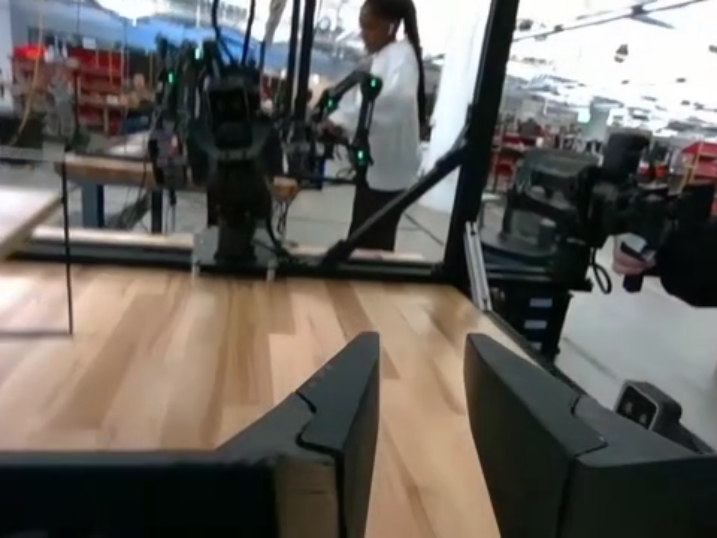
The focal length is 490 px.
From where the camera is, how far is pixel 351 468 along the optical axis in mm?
64

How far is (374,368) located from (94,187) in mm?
1935

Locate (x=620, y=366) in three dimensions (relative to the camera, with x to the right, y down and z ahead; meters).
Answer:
(1.421, 0.530, 2.527)

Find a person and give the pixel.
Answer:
(386, 121)

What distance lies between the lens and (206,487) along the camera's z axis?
35 millimetres

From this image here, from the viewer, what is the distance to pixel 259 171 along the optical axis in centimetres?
62.5

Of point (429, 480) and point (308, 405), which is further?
point (429, 480)

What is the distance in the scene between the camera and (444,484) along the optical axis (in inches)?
14.26

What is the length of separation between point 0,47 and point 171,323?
6119mm

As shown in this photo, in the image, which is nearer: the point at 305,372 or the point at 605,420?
the point at 605,420

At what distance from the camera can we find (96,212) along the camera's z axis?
1815 millimetres

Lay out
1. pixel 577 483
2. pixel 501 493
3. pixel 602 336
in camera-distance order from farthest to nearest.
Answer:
pixel 602 336 > pixel 501 493 > pixel 577 483

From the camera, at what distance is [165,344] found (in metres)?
0.519

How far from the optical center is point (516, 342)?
2.092 ft

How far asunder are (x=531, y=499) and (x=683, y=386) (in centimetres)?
292.5

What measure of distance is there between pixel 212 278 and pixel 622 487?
72.0 cm

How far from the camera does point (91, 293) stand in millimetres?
624

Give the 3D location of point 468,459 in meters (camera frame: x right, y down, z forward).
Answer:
(0.091, 0.158, 0.394)
